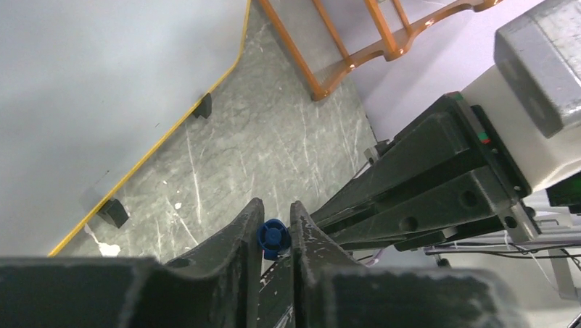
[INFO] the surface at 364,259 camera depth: 58 cm
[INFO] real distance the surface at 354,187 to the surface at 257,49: 38 cm
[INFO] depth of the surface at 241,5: 34 cm
